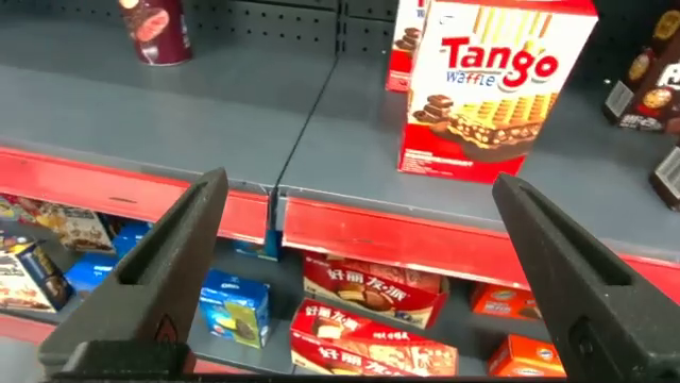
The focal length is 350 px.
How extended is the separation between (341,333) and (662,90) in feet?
1.54

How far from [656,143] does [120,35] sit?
2.231 feet

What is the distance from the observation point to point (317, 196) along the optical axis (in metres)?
0.28

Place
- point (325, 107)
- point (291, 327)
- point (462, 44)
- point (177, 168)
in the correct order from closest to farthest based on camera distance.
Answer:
1. point (462, 44)
2. point (177, 168)
3. point (325, 107)
4. point (291, 327)

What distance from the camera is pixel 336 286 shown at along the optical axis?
0.61 m

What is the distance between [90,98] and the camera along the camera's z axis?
37.3cm

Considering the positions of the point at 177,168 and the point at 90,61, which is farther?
the point at 90,61

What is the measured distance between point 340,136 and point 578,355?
287mm

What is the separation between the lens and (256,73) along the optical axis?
43.9 centimetres

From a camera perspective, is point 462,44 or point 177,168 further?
point 177,168

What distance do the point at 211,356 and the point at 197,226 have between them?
55.8 centimetres

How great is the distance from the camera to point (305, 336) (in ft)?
1.64

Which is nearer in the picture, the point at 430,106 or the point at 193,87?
the point at 430,106

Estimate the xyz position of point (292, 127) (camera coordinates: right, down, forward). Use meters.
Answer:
(-0.046, -0.064, 0.355)

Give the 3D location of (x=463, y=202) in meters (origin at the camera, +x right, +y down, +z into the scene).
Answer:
(0.100, 0.010, 0.278)

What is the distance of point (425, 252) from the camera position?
0.28m

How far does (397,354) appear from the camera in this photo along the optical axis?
48.2 centimetres

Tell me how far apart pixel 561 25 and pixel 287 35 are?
383 mm

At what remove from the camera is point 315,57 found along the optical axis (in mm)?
481

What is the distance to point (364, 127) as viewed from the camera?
36.3 centimetres

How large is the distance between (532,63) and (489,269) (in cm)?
15.3

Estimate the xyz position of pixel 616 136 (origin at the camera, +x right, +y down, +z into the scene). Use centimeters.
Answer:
(29.9, -5.7, 37.1)

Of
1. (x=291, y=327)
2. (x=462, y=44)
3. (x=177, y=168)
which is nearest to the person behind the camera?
(x=462, y=44)
